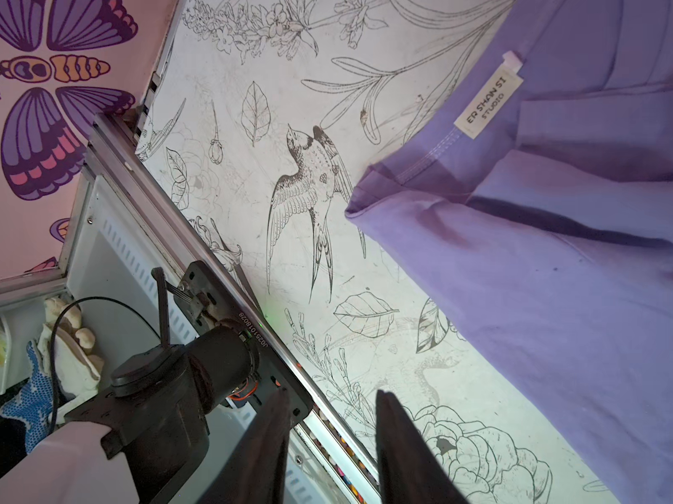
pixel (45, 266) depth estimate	447mm
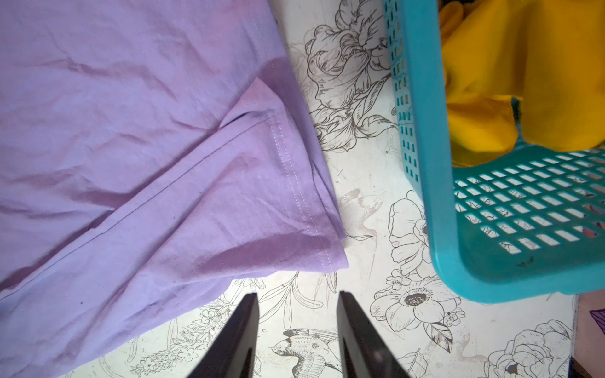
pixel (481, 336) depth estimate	244mm
